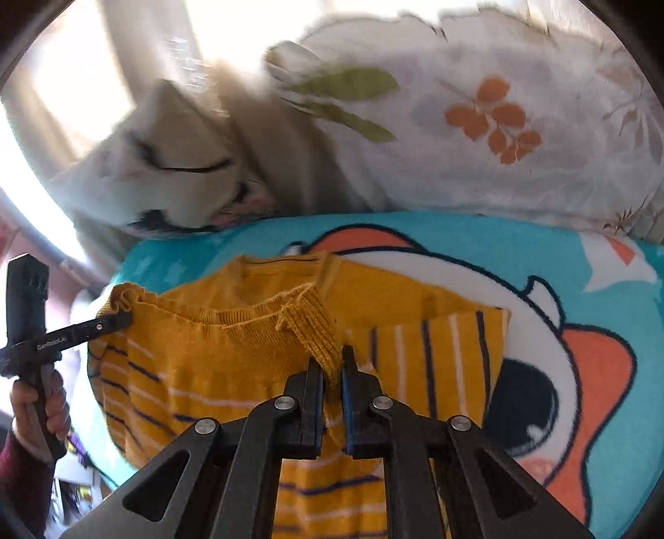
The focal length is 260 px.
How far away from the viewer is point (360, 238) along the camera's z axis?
0.917 ft

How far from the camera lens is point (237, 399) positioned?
0.562ft

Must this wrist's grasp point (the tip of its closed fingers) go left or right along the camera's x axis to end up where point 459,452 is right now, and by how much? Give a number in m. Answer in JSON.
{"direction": "right", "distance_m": 0.034}

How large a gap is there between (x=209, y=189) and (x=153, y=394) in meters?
0.243

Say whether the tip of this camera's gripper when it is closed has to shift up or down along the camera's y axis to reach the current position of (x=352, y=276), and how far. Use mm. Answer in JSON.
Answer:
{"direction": "up", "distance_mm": 45}

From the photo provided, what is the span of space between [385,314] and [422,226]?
11.7 cm

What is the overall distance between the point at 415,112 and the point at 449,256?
0.459ft

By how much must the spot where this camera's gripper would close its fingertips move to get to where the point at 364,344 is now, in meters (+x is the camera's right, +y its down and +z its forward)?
(0.027, 0.008, 0.059)

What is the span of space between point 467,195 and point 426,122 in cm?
9.4

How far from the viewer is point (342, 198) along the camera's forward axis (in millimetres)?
340

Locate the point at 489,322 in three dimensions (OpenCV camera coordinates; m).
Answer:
(0.121, 0.028, 0.163)

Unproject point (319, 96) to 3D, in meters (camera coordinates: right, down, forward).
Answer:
(-0.007, -0.163, 0.176)

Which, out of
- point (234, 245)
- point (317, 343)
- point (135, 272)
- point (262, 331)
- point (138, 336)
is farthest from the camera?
point (135, 272)

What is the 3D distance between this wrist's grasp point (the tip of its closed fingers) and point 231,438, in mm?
74

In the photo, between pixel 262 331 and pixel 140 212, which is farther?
pixel 140 212

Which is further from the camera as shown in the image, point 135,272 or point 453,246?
point 135,272

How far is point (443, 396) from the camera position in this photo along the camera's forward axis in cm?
14.5

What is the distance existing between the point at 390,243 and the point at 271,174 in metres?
0.204

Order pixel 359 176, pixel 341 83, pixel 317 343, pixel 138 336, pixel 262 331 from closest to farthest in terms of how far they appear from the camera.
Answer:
pixel 317 343
pixel 262 331
pixel 341 83
pixel 138 336
pixel 359 176

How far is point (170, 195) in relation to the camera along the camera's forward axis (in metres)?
0.263

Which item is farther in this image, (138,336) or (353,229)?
(353,229)

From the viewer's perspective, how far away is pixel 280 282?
270 mm

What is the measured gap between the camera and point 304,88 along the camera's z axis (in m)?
0.173

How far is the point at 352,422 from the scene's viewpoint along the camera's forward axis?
0.069 meters

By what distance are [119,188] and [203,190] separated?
0.118m

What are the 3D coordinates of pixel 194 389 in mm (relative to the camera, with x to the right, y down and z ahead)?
(-111, 86, 179)

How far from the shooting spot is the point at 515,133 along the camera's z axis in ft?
0.446
